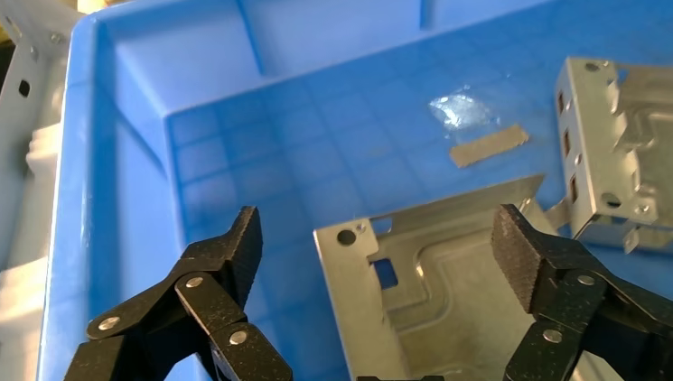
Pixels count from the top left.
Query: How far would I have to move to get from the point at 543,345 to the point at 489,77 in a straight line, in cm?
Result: 24.3 centimeters
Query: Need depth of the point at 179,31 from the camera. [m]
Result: 0.256 meters
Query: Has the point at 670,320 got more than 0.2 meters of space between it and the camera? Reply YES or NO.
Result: NO
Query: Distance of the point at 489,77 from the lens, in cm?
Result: 28.5 centimeters
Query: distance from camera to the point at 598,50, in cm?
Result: 28.7 centimeters
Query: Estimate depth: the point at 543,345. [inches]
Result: 3.3 inches
